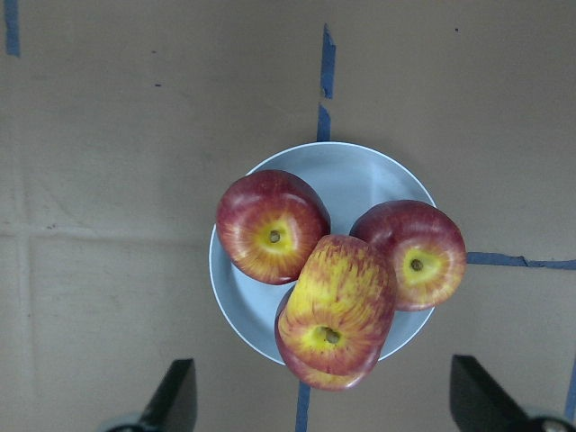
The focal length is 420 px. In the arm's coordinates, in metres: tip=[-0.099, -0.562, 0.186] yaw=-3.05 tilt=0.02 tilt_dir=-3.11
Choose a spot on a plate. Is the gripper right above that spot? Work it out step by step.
Plate: pixel (353, 177)
Where the gripper would land: (312, 320)
Offset right in the image ≈ 0.040 m
Offset up in the image ≈ 0.071 m
Image right, in the arm's axes = (cos(yaw), sin(yaw)) = (cos(-3.05), sin(-3.05)) = (-0.996, -0.091)
Image up, in the arm's axes = (-sin(yaw), cos(yaw)) = (0.091, -0.996)
Move = offset right * image right + offset up * image up = 0.040 * (-0.996, -0.091) + 0.071 * (0.091, -0.996) = (-0.033, -0.074) m
Target = tip + move = (-0.099, -0.562) + (-0.033, -0.074) = (-0.132, -0.636) m
Distance to move = sqrt((-0.033)^2 + (-0.074)^2) = 0.081 m
Lined up (within 0.02 m)? 0.081 >= 0.02, so no
